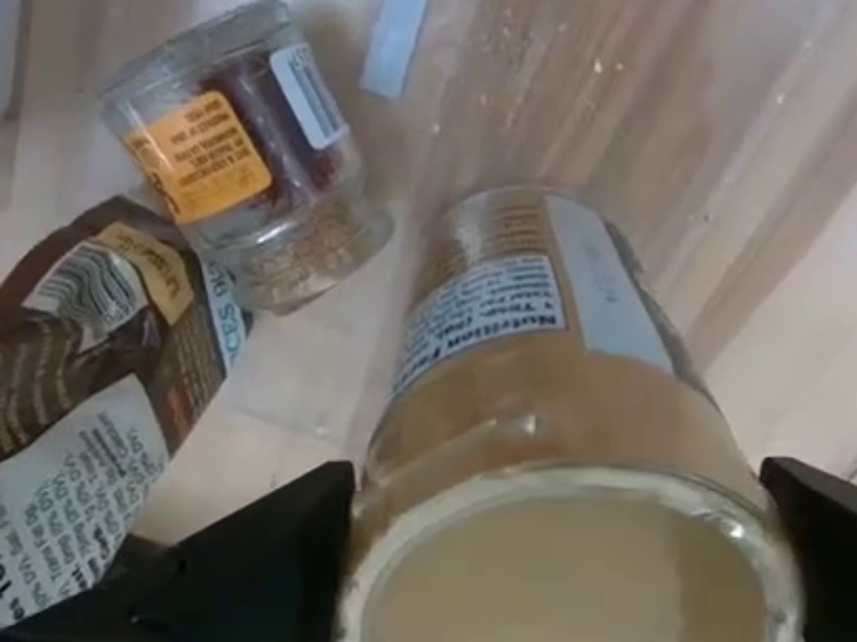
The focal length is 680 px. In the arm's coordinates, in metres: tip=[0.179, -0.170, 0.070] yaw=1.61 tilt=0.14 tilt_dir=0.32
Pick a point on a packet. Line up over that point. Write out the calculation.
Packet: pixel (19, 405)
Going straight down, the gripper lands at: (569, 490)
Offset right in the image: about -0.092 m
Offset up in the image: about 0.012 m
Image right, in the arm's axes = (cos(yaw), sin(yaw)) = (cos(1.61), sin(1.61)) = (-0.039, 0.999)
Image up, in the arm's axes = (-sin(yaw), cos(yaw)) = (-0.999, -0.039)
Move = offset right * image right + offset up * image up = -0.092 * (-0.039, 0.999) + 0.012 * (-0.999, -0.039) = (-0.008, -0.092) m
Goal = tip + move = (0.179, -0.170) + (-0.008, -0.092) = (0.171, -0.262) m
Length of the move = sqrt((-0.008)^2 + (-0.092)^2) = 0.092 m
Lined up to begin with (within 0.02 m)? 0.092 >= 0.02, so no
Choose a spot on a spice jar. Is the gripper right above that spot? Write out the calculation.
Spice jar: pixel (219, 110)
Going straight down, the gripper lands at: (569, 490)
Offset right in the image: about -0.060 m
Offset up in the image: about 0.053 m
Image right, in the arm's axes = (cos(yaw), sin(yaw)) = (cos(1.61), sin(1.61)) = (-0.039, 0.999)
Image up, in the arm's axes = (-sin(yaw), cos(yaw)) = (-0.999, -0.039)
Move = offset right * image right + offset up * image up = -0.060 * (-0.039, 0.999) + 0.053 * (-0.999, -0.039) = (-0.051, -0.062) m
Goal = tip + move = (0.179, -0.170) + (-0.051, -0.062) = (0.128, -0.232) m
Length of the move = sqrt((-0.051)^2 + (-0.062)^2) = 0.080 m
Lined up (within 0.02 m)? 0.080 >= 0.02, so no
